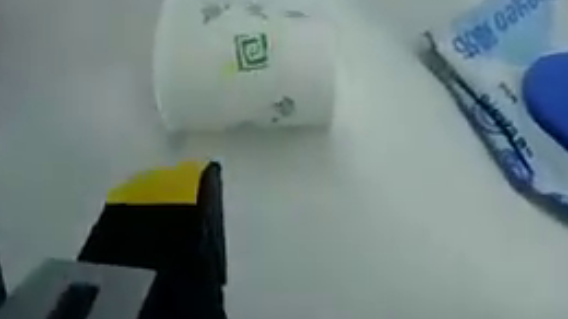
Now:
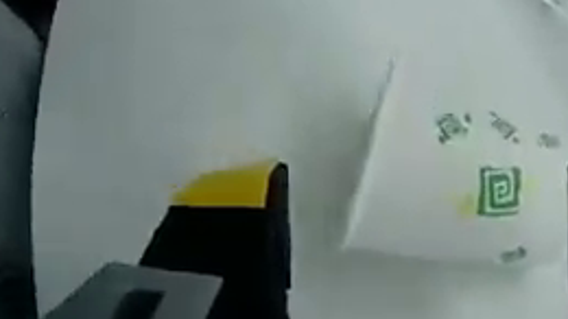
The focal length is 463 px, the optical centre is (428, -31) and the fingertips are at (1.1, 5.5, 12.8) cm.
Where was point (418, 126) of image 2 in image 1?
[189, 19]
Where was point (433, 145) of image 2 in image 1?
[199, 29]
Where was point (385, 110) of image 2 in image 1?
[166, 15]
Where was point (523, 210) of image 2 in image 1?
[275, 64]
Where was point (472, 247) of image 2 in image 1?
[250, 106]
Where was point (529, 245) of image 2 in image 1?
[295, 96]
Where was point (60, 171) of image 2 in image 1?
[6, 151]
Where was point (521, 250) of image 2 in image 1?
[288, 100]
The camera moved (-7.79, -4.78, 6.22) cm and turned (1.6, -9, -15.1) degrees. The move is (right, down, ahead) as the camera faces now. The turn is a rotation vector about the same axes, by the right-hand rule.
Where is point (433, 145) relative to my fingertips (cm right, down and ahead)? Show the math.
In image 1: (199, 29)
Lens distortion: too large to triangulate
Estimated depth ≈ 13.9 cm
Right of the camera ≈ 0.2 cm
Down from the camera ≈ 5.6 cm
Offset = (right, down, depth) - fingertips = (0.2, 5.6, 13.9) - (1.1, 5.5, 12.8) = (-0.9, 0.1, 1.1) cm
If I closed now, would that point be between the fingertips? maybe
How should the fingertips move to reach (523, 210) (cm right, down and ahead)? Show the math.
In image 1: (275, 64)
Lens distortion: too large to triangulate
Estimated depth ≈ 13.6 cm
Right of the camera ≈ 3.1 cm
Down from the camera ≈ 8.0 cm
Offset = (right, down, depth) - fingertips = (3.1, 8.0, 13.6) - (1.1, 5.5, 12.8) = (2.0, 2.5, 0.8) cm
If I closed now, would that point be between the fingertips? no
